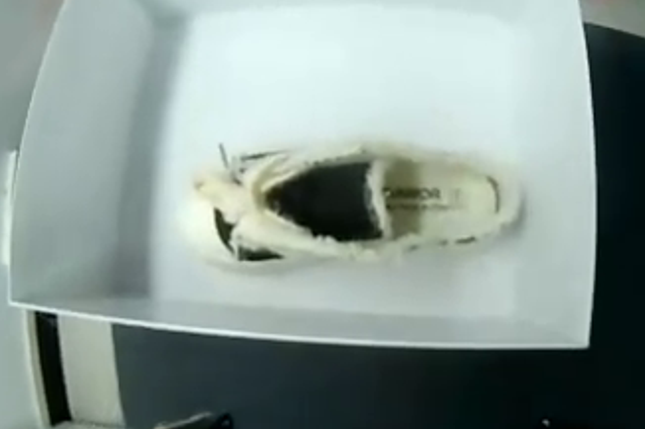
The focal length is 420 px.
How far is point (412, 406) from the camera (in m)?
0.346
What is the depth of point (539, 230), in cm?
28.8
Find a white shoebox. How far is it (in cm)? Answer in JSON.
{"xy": [303, 22], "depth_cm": 33.7}
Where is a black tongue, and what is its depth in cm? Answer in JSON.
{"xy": [325, 196], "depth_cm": 28.1}
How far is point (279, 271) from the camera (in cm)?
34.1
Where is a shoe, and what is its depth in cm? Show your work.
Pixel: (365, 200)
Edge pixels: (351, 145), (353, 259)
Apparent size = √((353 - 351)² + (259 - 145)²) = 114 px
Physical size ≈ 7.3 cm
Distance from the camera = focal length × physical size / apparent size = 420 × 7.3 / 114 = 26.9 cm
